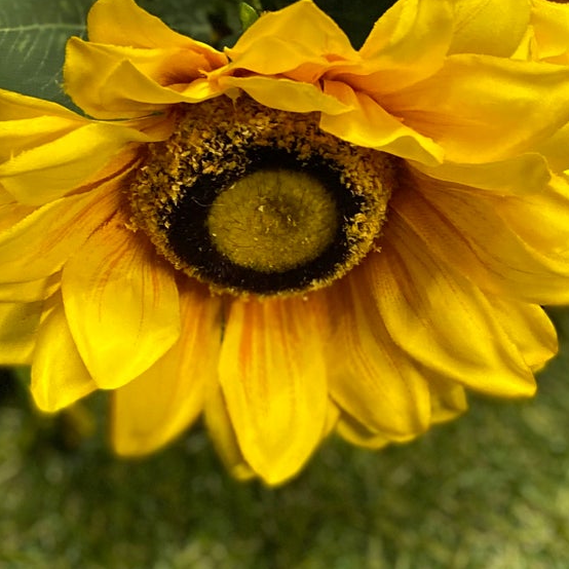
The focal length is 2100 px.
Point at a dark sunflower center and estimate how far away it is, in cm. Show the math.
Position in the image: (259, 200)
Endpoints: (131, 188), (385, 210)
Apparent size = √((385 - 131)² + (210 - 188)²) = 255 px
Actual size ≈ 4.1 cm
Depth = focal length × actual size / apparent size = 2100 × 4.1 / 255 = 33.8 cm
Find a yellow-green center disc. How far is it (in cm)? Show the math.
Position in the image: (274, 220)
Endpoints: (210, 230), (338, 212)
Apparent size = √((338 - 210)² + (230 - 212)²) = 129 px
Actual size ≈ 2.1 cm
Depth = focal length × actual size / apparent size = 2100 × 2.1 / 129 = 34.2 cm
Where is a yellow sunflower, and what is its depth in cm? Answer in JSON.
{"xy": [285, 220], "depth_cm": 33.8}
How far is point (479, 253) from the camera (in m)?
0.331
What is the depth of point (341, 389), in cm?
34.4
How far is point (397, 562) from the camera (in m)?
0.418
